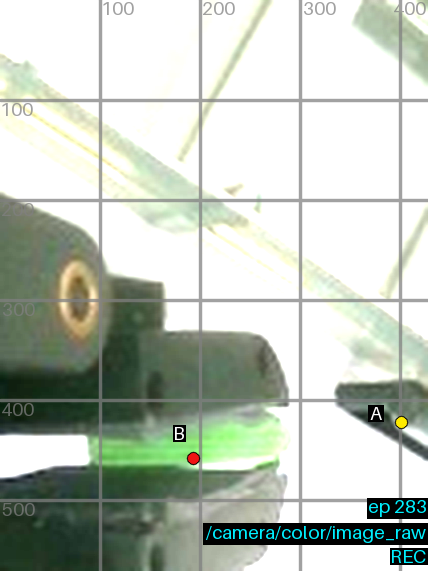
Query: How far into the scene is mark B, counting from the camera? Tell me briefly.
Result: Its depth is about 98 mm.
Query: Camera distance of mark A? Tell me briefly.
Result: Roughly 149 mm.
